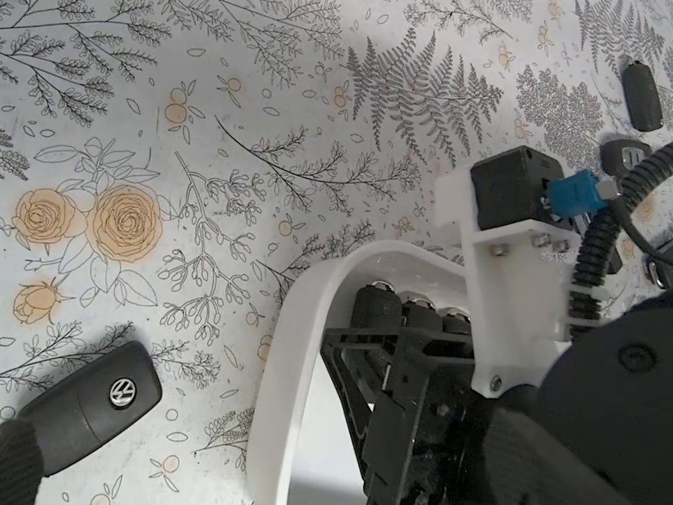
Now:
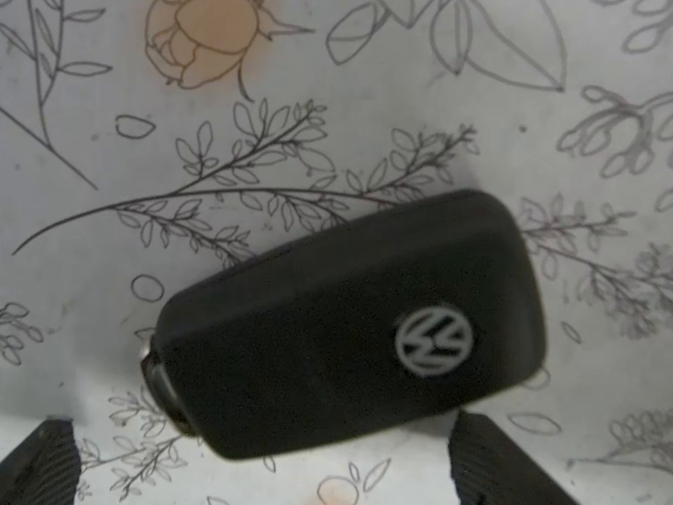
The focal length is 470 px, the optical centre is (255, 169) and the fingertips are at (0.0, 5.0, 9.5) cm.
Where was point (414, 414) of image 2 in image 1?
[121, 426]
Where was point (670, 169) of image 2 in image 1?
[195, 325]
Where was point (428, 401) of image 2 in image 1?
[125, 419]
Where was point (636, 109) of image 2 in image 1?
[180, 307]
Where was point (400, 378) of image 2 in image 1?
[113, 410]
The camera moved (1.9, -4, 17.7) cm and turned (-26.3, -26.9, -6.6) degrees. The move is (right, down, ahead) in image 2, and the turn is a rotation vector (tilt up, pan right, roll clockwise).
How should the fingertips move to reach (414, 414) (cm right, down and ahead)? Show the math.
In image 1: (121, 426)
Lens distortion: small, but non-square pixels can throw off triangulation
Depth by eye ≈ 8.0 cm
Right of the camera ≈ 2.7 cm
Down from the camera ≈ 3.9 cm
From the fingertips = (right, down, depth) − fingertips = (2.7, 3.9, 8.0) − (0.0, 5.0, 9.5) = (2.7, -1.1, -1.5) cm
Between the fingers? maybe
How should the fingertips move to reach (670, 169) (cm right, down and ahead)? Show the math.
In image 1: (195, 325)
Lens distortion: small
Without the rotation = (195, 325) rotated by (26.3, 26.9, 6.6) degrees = (419, 107)
Shift in x = 419 − 670 = -251 px
Pixels from centre = 419 − 255 = 164 px
Depth = (focal length × move right − pixels from centre × move ahead) / shift = (470 × 1.9 − 164 × 17.7) / (-251) = (893 − 2902.8) / (-251) = -2009.8 / (-251) = 8.0 cm
Right of the camera = (x − centre x) × depth / focal length = (670 − 255) × 8.0 / 470 = 7.1 cm
Down from the camera = (y − centre y) × depth / focal length = (169 − 169) × 8.0 / 470 = 0.0 cm
From the fingertips = (right, down, depth) − fingertips = (7.1, 0.0, 8.0) − (0.0, 5.0, 9.5) = (7.1, -5.0, -1.5) cm
Between the fingers? no
